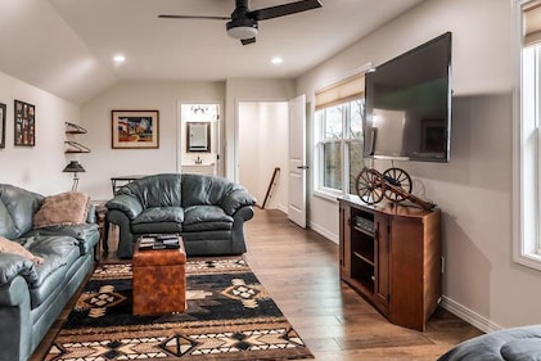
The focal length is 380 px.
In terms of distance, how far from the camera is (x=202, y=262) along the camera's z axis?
4.23 meters

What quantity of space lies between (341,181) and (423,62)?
2.53m

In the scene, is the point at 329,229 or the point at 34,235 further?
the point at 329,229

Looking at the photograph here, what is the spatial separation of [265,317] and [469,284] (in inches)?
58.0

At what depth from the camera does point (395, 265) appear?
2.96 metres

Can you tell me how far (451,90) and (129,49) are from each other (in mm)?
3514

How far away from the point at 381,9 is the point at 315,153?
279 centimetres

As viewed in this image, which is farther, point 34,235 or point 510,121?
point 34,235

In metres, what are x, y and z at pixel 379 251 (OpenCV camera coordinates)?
(0.81, 0.53, 3.10)

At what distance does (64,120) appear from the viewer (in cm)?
555

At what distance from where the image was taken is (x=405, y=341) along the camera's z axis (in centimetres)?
272

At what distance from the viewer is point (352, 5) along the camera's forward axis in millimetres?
3307

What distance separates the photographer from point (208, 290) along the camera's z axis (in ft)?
11.2

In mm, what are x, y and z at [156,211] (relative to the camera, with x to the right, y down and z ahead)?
(-1433, 379, 4635)

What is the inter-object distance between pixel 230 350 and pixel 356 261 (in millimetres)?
1602

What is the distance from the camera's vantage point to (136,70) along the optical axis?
5561mm

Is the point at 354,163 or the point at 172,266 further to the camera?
the point at 354,163

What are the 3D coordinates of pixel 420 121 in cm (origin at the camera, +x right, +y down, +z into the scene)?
(109, -45, 295)

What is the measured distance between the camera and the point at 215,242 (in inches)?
177

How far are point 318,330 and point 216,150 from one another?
5.47m

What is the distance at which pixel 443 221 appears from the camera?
318cm

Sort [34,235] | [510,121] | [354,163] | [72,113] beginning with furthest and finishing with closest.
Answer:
[72,113], [354,163], [34,235], [510,121]

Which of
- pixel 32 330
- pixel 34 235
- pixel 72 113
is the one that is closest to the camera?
pixel 32 330
